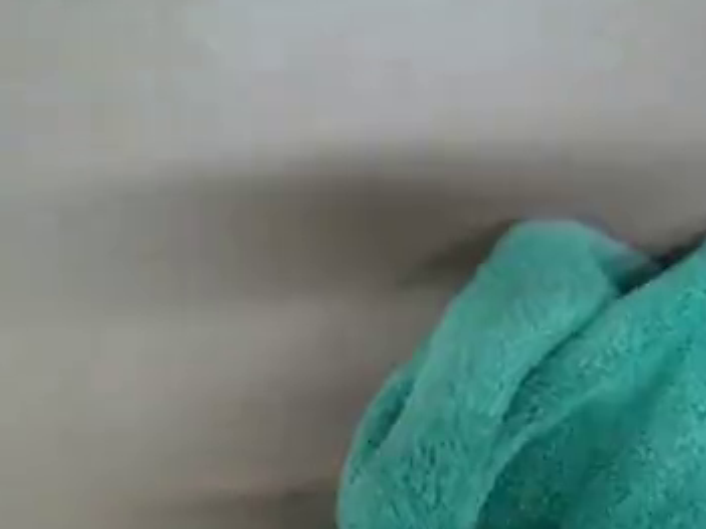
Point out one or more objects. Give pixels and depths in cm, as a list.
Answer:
- green cloth (646, 449): 15.5 cm

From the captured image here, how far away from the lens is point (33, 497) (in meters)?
0.20

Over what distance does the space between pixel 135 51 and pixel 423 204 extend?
2.69 inches

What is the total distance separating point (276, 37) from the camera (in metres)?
0.17

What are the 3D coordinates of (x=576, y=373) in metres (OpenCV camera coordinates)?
(0.044, 0.022, 0.150)

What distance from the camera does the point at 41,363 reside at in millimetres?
191

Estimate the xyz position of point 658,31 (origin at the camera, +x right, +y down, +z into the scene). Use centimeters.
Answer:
(6.5, -5.0, 16.4)

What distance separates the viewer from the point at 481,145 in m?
0.17

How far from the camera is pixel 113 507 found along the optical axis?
0.650 ft

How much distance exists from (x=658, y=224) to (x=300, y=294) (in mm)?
84

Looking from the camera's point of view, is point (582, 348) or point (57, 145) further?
point (57, 145)

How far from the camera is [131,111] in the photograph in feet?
0.58

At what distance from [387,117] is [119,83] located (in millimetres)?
57

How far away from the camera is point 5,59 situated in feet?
0.58

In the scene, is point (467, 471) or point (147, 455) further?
point (147, 455)

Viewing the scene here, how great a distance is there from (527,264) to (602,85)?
43mm

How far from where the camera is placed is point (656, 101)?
0.17 metres

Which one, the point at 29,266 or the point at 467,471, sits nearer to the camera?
the point at 467,471
